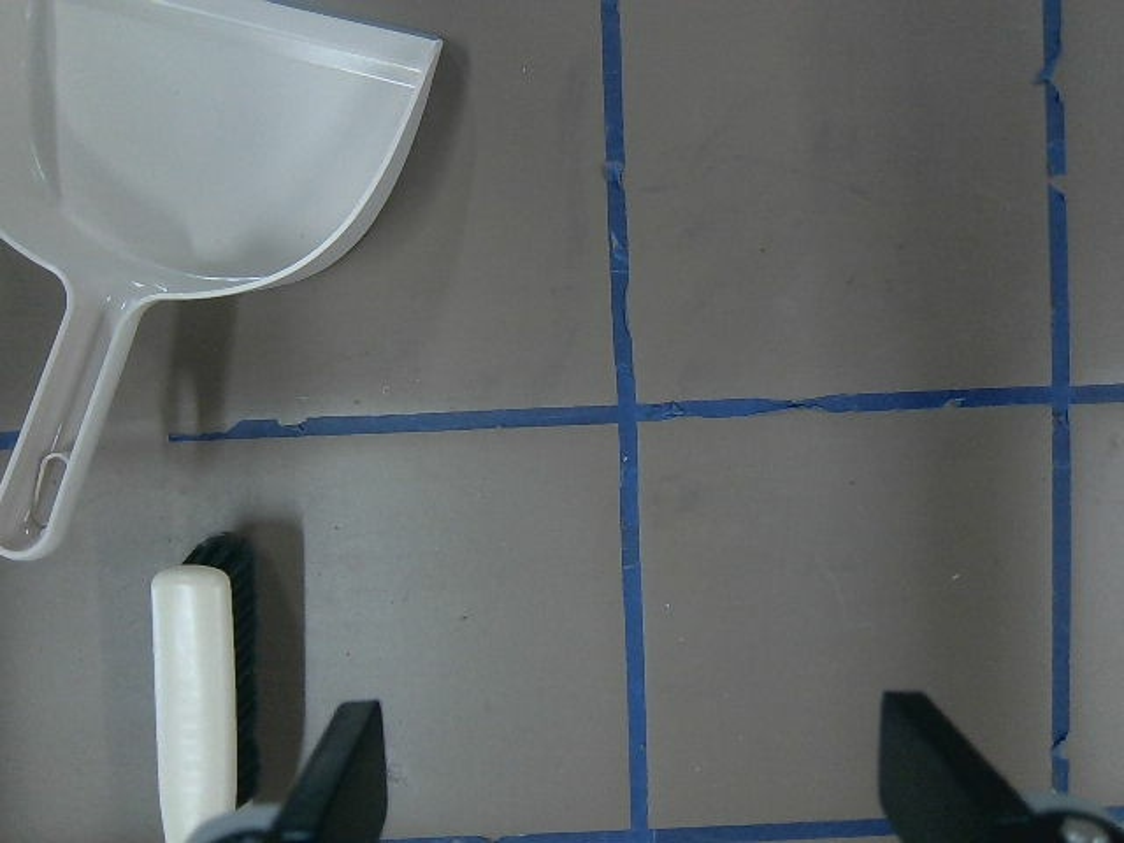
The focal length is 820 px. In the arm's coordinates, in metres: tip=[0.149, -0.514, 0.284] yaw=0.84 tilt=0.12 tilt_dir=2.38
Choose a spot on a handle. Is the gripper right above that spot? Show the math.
Handle: pixel (57, 443)
Where the gripper would land: (588, 532)
Gap right in the picture ≈ -0.241 m
Gap up in the picture ≈ 0.056 m
Picture right, in the arm's axes = (cos(yaw), sin(yaw)) = (cos(0.84), sin(0.84)) = (0.667, 0.745)
Picture up, in the arm's axes = (-sin(yaw), cos(yaw)) = (-0.745, 0.667)
Move = gap right · picture right + gap up · picture up = -0.241 · (0.667, 0.745) + 0.056 · (-0.745, 0.667) = (-0.202, -0.142) m
Goal = tip + move = (0.149, -0.514) + (-0.202, -0.142) = (-0.053, -0.656) m
Length of the move = √((-0.202)² + (-0.142)²) = 0.247 m
Lined up (within 0.02 m)? 0.247 ≥ 0.02, so no
